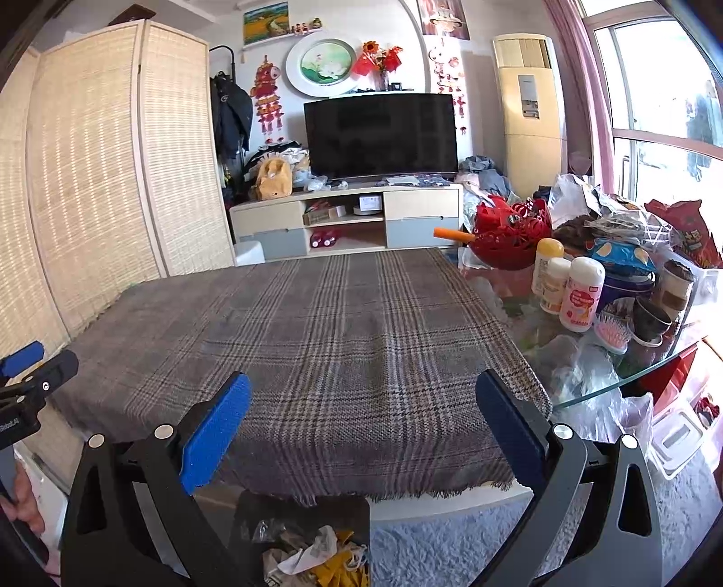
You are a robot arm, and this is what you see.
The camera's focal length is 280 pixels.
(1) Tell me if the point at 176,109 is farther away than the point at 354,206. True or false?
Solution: False
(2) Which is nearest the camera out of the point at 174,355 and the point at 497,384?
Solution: The point at 497,384
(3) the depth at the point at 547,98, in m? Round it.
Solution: Roughly 1.14 m
